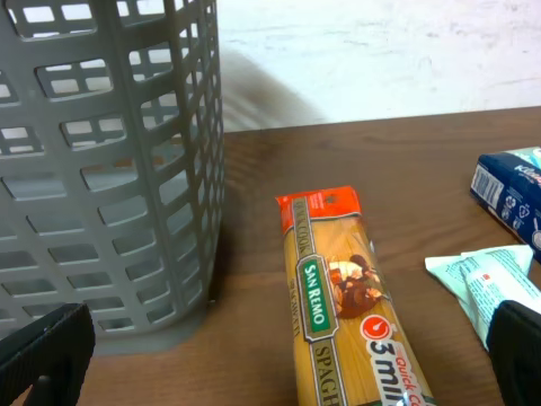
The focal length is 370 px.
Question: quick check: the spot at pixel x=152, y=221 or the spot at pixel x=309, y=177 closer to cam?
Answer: spot at pixel x=152, y=221

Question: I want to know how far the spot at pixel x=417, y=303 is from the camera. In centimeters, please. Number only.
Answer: 29.7

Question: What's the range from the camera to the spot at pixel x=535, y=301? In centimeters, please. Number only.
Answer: 23.4

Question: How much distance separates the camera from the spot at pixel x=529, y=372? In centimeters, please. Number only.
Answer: 8.0

